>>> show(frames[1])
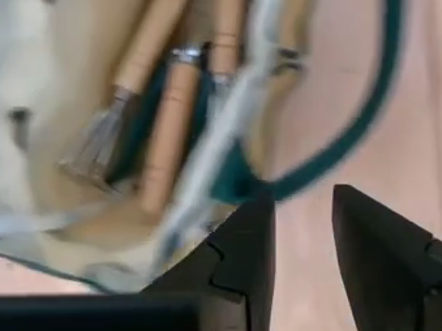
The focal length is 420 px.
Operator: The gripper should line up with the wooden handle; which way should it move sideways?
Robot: left
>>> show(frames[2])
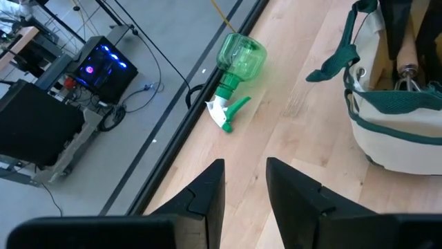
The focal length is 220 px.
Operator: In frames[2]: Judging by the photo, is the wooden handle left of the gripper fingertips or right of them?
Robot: right
